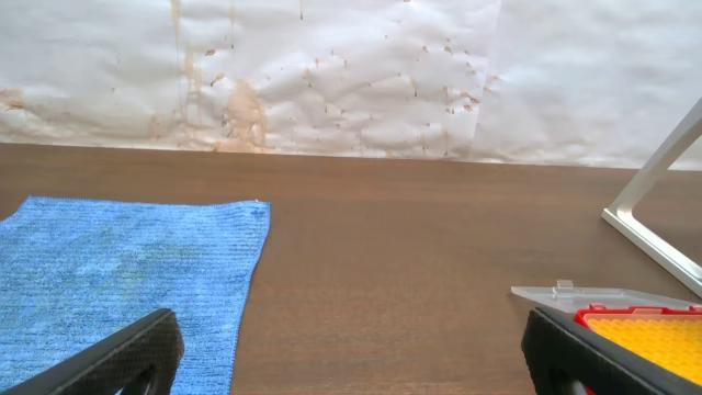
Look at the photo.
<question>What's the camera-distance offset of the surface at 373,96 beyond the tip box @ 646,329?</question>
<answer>Depth difference is 0.314 m.</answer>
